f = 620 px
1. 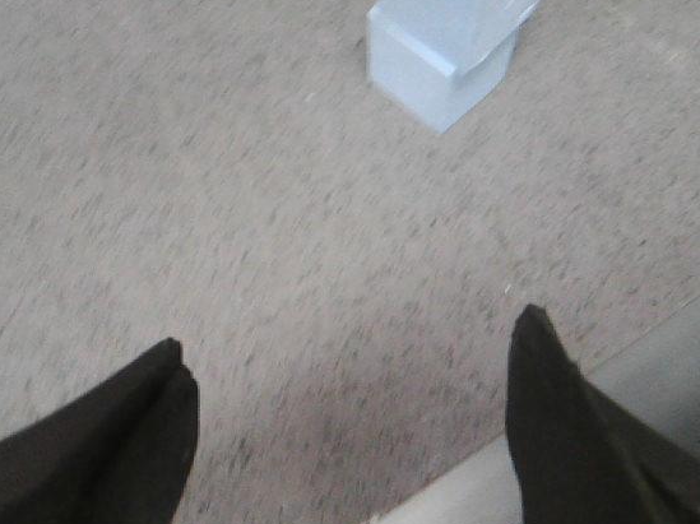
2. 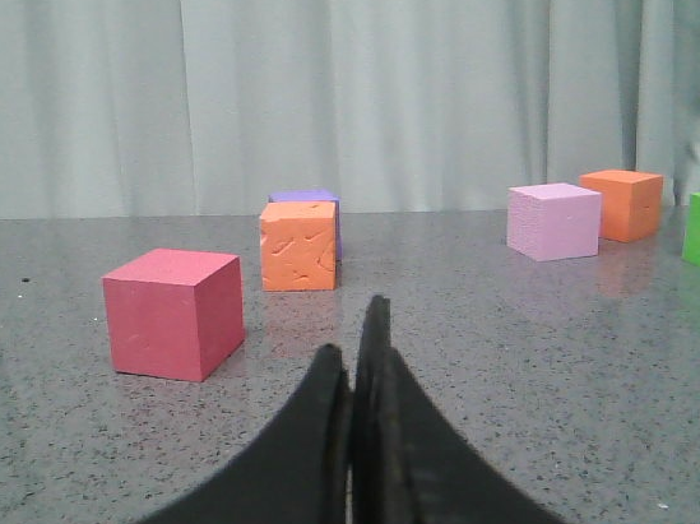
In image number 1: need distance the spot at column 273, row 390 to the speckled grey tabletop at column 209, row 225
Straight-line distance, the spot at column 273, row 390 to the speckled grey tabletop at column 209, row 225: 10.0 cm.
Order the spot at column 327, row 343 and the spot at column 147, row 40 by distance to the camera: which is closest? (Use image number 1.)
Between the spot at column 327, row 343 and the spot at column 147, row 40, the one closer to the camera is the spot at column 327, row 343.
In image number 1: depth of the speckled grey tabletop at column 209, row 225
Relative to the camera, the speckled grey tabletop at column 209, row 225 sits at a depth of 34.9 cm.
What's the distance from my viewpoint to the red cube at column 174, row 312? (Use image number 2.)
The red cube at column 174, row 312 has a depth from the camera of 36.2 cm.
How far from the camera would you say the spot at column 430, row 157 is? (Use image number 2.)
The picture puts the spot at column 430, row 157 at a depth of 77.2 cm.
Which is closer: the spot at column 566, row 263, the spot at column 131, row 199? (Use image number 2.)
Between the spot at column 566, row 263 and the spot at column 131, row 199, the one that comes first in depth is the spot at column 566, row 263.
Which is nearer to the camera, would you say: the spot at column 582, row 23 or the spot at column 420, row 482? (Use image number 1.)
Of the two, the spot at column 582, row 23 and the spot at column 420, row 482, the one nearest the camera is the spot at column 420, row 482.
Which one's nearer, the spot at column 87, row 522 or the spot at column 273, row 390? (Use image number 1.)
Weighing the spot at column 87, row 522 against the spot at column 273, row 390 for camera distance, the nearer is the spot at column 87, row 522.
